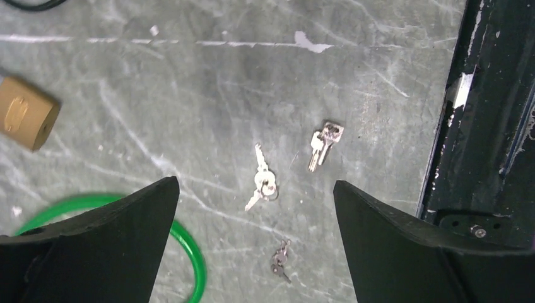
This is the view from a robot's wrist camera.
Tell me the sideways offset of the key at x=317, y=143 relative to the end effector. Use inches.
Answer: 2.1 in to the right.
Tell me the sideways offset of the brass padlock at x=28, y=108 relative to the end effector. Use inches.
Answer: 8.4 in to the left.
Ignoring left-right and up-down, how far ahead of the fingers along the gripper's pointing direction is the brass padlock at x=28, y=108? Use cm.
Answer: 10.4 cm.
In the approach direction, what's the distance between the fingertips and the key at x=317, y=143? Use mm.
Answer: 90 mm.
